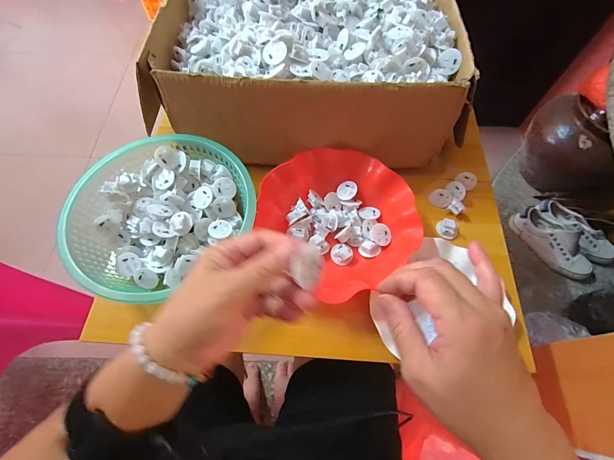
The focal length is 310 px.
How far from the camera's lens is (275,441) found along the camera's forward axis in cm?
36.9

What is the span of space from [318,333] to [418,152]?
31.4 cm

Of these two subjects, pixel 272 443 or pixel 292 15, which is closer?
pixel 272 443

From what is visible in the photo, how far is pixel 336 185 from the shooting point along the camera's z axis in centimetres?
49.4

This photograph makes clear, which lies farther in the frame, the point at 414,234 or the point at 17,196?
the point at 17,196

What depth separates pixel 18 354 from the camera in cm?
55.1

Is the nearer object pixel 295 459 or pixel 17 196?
pixel 295 459

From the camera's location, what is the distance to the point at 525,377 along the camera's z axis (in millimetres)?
193

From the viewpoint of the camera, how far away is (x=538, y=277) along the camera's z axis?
86.5 centimetres

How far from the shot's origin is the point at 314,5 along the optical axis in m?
0.459

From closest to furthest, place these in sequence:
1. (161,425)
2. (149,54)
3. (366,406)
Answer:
1. (161,425)
2. (149,54)
3. (366,406)

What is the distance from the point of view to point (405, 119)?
437 mm

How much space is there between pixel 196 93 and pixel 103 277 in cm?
26.3

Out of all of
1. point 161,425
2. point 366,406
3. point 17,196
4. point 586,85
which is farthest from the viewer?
point 17,196

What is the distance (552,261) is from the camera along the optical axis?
906mm

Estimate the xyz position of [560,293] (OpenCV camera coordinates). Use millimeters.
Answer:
(682, 172, 833)

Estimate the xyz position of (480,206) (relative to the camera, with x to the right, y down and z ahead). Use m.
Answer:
(0.281, -0.038, 0.501)

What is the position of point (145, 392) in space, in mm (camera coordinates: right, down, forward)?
(-111, 111, 213)

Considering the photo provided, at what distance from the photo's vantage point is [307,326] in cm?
43.1

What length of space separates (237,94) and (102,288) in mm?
287

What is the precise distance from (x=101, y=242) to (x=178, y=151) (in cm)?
16.7

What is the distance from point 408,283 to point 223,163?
0.327 metres

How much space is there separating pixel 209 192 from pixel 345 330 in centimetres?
27.7
